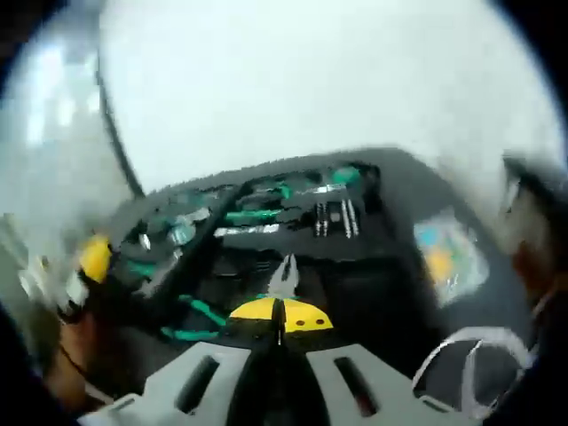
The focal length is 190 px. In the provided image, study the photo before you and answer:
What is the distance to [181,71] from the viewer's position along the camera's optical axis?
487 mm

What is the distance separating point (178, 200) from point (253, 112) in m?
0.37

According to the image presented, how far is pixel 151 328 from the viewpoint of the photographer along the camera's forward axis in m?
0.14

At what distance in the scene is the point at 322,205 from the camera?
282 millimetres

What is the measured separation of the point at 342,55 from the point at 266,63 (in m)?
0.24

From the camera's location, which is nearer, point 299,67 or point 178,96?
point 299,67

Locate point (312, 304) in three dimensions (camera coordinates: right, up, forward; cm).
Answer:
(2.7, -8.3, 15.1)

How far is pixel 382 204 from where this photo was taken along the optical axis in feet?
0.81

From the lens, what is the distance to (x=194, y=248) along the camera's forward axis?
0.25 metres

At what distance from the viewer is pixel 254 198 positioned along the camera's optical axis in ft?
1.18

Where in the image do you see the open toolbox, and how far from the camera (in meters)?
[266, 227], 0.267 meters

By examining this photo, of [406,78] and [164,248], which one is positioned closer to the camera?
[164,248]

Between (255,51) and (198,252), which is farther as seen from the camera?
(255,51)

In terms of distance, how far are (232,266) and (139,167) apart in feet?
3.09

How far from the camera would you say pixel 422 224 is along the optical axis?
197mm

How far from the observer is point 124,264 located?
0.818ft

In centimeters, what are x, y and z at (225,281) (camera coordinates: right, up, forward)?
(-6.3, -7.8, 19.4)

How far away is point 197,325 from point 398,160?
1.745 feet
